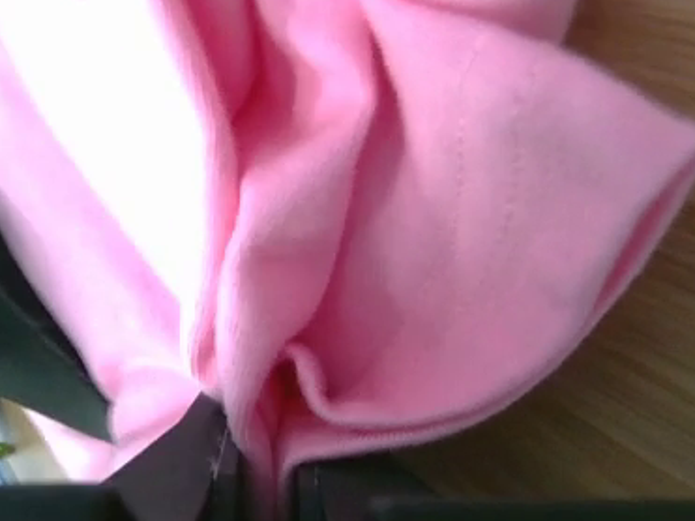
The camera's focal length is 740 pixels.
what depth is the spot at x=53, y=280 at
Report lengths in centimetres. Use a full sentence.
The spot at x=53, y=280 sits 17.3 cm from the camera.

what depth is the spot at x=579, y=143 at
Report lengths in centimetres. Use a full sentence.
The spot at x=579, y=143 sits 8.2 cm from the camera.

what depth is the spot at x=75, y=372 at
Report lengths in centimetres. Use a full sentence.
The spot at x=75, y=372 sits 19.1 cm from the camera.

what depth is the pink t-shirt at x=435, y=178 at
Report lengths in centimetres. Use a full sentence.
The pink t-shirt at x=435, y=178 sits 9.4 cm from the camera.

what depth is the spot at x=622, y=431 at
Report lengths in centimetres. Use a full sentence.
The spot at x=622, y=431 sits 9.3 cm from the camera.

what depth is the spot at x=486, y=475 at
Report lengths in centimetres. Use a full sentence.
The spot at x=486, y=475 sits 11.7 cm from the camera.

